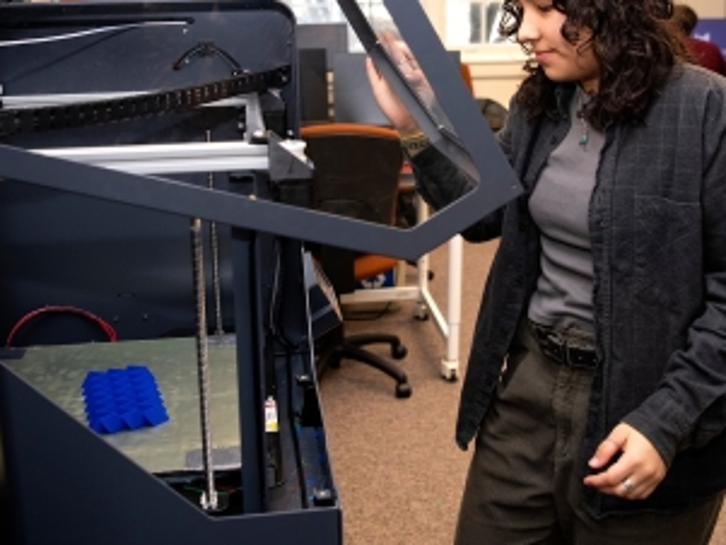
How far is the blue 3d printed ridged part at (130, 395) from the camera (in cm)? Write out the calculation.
Endpoints: (84, 408), (162, 396)
Physical size ≈ 9.6 cm
Size in the image = √((162 - 84)² + (408 - 396)²) = 79 px
Focal length ≈ 840 px
Depth = focal length · physical size / size in the image = 840 · 9.6 / 79 = 102.1 cm
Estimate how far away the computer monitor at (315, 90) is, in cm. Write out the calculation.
Endpoints: (312, 48), (314, 122)
Physical size ≈ 28.1 cm
Size in the image = √((314 - 312)² + (122 - 48)²) = 74 px
Depth = focal length · physical size / size in the image = 840 · 28.1 / 74 = 319.0 cm
